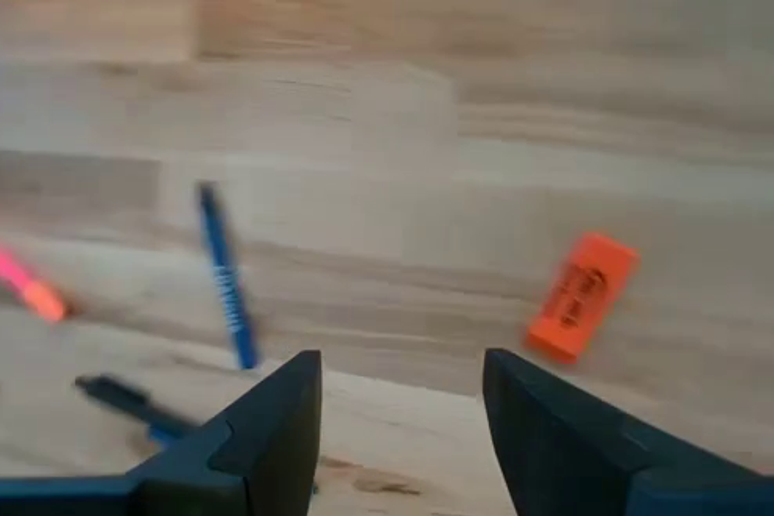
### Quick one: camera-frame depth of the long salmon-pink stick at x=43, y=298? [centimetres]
26.8 cm

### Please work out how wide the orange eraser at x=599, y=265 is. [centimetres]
2.0 cm

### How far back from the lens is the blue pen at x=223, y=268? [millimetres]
235 mm

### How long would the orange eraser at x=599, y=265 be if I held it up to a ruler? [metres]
0.047 m

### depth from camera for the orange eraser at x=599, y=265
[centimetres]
18.5 cm

